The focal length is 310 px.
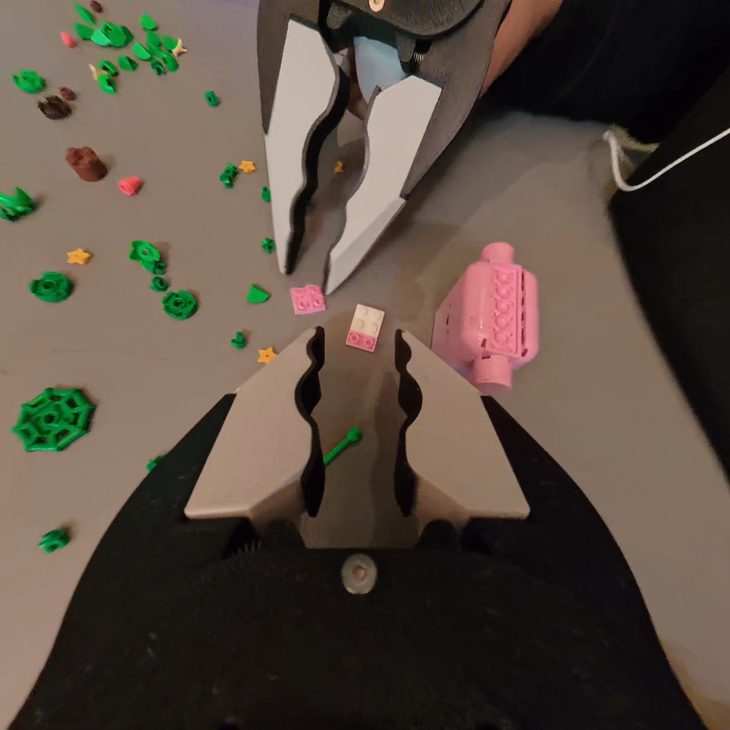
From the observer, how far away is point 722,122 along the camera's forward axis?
0.574ft

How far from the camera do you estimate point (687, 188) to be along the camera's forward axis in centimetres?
18.7

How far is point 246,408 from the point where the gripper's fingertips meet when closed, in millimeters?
77

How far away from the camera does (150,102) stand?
0.212 m

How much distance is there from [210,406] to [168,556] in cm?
10.4

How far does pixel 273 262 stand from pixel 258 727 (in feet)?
0.606

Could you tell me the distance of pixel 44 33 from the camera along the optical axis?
0.722 feet

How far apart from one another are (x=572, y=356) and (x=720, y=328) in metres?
0.076

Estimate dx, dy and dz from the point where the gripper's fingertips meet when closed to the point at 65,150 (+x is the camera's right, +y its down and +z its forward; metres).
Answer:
(-0.185, -0.118, 0.037)

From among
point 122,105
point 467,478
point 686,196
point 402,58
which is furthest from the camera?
point 122,105

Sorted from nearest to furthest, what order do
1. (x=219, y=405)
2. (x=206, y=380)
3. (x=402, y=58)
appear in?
1. (x=219, y=405)
2. (x=402, y=58)
3. (x=206, y=380)

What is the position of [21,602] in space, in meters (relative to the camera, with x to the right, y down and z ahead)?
(-0.131, 0.091, 0.117)

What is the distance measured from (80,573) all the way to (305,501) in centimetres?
12.4

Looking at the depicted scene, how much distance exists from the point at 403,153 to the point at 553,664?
161mm

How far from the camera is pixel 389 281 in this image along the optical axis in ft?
0.622

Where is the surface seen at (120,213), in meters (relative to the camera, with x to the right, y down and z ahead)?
(-0.143, -0.089, 0.180)

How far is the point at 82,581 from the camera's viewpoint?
52mm

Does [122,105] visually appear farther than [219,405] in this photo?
Yes

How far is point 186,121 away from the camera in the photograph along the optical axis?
0.211 metres

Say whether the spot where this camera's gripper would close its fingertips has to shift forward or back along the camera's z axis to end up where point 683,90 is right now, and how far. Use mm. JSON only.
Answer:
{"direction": "forward", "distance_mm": 71}

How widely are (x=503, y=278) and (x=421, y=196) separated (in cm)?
10.9

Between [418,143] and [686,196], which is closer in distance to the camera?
[418,143]

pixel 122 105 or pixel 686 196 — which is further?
pixel 122 105

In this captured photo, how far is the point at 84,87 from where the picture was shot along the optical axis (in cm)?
20.8

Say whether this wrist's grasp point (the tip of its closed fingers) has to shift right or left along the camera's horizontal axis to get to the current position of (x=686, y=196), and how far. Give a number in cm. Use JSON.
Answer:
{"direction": "right", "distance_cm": 19.7}

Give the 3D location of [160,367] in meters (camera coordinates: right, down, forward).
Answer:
(-0.103, 0.001, 0.154)

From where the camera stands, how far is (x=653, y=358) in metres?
0.197
